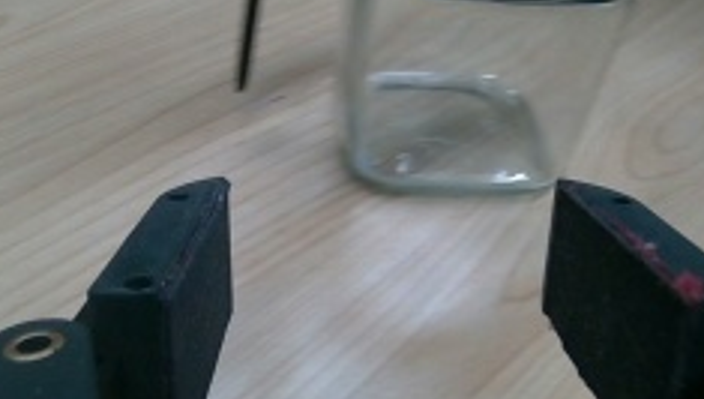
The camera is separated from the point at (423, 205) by 20cm.
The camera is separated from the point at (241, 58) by 20cm.
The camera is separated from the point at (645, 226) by 9cm.
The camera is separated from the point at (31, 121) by 21cm.
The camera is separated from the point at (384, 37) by 17cm.
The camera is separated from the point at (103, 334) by 7cm.
